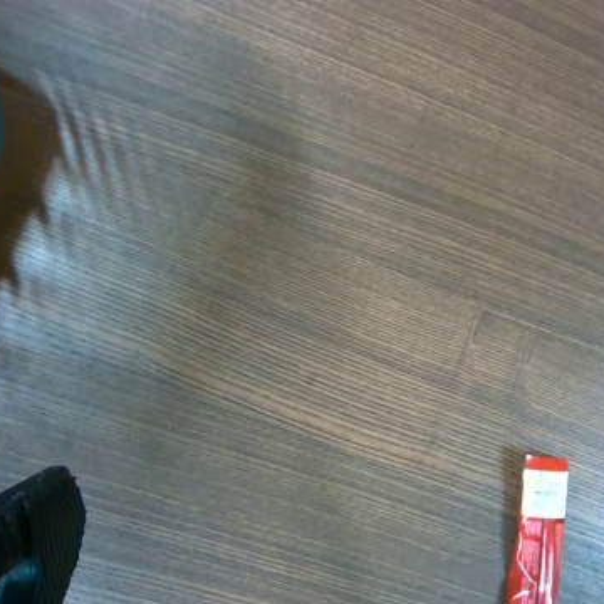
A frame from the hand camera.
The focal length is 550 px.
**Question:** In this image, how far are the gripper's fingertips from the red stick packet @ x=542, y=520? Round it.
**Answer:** It measures 10 in.

